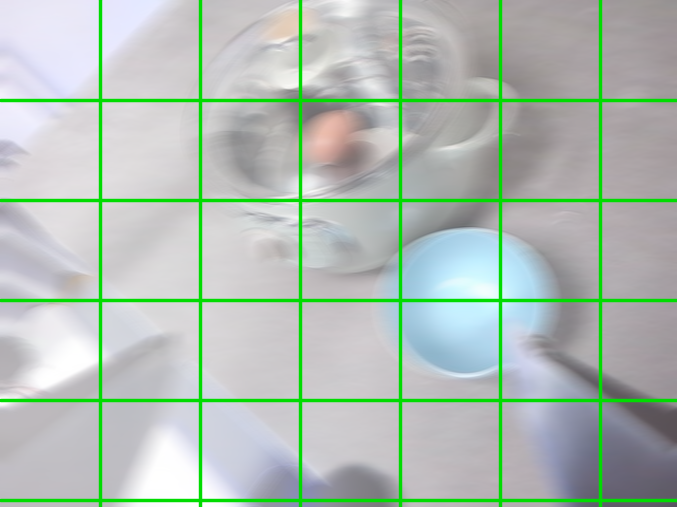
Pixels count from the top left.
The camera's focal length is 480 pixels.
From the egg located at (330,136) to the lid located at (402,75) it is 94 millimetres.
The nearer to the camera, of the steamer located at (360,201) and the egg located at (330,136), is the steamer.
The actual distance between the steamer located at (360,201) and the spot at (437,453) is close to 198 millimetres.
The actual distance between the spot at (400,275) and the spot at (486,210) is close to 118 millimetres.
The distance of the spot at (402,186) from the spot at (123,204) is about 426 millimetres.
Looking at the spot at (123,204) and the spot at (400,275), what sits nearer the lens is the spot at (400,275).
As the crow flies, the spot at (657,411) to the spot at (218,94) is 436 millimetres.
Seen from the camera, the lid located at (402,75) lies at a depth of 454 millimetres.
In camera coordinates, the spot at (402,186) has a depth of 349 millimetres.
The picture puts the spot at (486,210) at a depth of 444 millimetres.
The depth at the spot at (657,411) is 90 millimetres.
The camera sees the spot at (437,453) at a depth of 359 millimetres.
